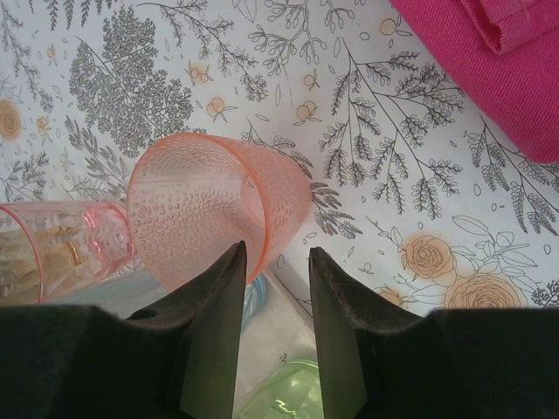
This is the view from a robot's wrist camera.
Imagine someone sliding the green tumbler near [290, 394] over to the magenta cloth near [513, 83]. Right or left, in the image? right
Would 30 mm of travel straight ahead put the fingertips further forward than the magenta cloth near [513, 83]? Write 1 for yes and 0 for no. 0
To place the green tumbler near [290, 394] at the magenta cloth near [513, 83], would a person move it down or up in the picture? up
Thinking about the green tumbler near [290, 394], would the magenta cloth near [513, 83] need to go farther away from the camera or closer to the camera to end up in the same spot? farther
